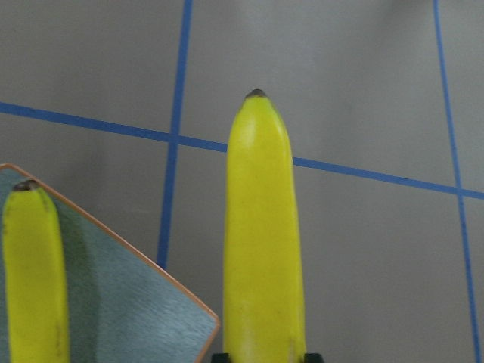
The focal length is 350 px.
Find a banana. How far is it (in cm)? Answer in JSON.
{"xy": [262, 268], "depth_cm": 16.4}
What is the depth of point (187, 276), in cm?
35.1
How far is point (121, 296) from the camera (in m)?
0.279
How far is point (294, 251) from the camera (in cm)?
17.4
